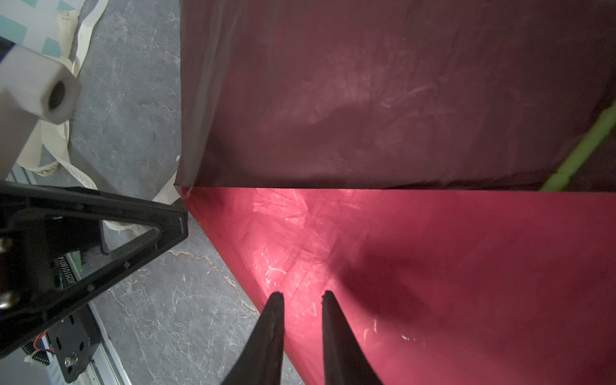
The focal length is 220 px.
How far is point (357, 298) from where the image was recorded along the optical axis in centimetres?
12.6

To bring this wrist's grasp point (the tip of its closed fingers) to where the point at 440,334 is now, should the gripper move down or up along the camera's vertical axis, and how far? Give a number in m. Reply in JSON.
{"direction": "down", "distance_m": 0.020}

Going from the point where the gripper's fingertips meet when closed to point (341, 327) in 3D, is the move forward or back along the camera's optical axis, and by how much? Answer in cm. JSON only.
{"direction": "back", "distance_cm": 2.3}

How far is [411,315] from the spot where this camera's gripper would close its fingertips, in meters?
0.063

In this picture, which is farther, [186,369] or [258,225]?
[186,369]

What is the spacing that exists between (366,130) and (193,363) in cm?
22.9

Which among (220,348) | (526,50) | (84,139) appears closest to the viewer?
(526,50)

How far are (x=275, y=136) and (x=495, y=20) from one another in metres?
0.142

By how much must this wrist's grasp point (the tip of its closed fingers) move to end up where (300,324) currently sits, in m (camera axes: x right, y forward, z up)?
(0.000, 0.045, -0.034)

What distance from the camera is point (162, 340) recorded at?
0.665ft

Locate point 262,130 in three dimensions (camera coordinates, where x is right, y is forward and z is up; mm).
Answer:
(-32, 170, 40)

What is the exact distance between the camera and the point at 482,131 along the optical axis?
11.5 centimetres

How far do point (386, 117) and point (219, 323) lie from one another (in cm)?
19.5

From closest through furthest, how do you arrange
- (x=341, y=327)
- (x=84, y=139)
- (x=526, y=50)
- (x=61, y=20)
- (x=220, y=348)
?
1. (x=341, y=327)
2. (x=526, y=50)
3. (x=220, y=348)
4. (x=84, y=139)
5. (x=61, y=20)

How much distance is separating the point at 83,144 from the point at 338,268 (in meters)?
0.358

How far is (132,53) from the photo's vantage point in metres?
0.253

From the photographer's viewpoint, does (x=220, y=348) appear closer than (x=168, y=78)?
Yes

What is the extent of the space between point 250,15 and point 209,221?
167 millimetres

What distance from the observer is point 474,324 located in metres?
0.102

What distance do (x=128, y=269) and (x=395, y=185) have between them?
0.156m

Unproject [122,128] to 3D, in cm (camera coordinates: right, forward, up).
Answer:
(-20.9, 25.0, 6.1)

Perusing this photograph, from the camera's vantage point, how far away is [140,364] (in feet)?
0.696

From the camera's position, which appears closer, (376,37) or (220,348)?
(376,37)

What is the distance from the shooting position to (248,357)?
0.061 metres

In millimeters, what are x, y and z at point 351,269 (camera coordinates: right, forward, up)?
(29, 128, -47)

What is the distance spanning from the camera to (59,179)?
0.991ft

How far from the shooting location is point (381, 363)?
0.119 metres
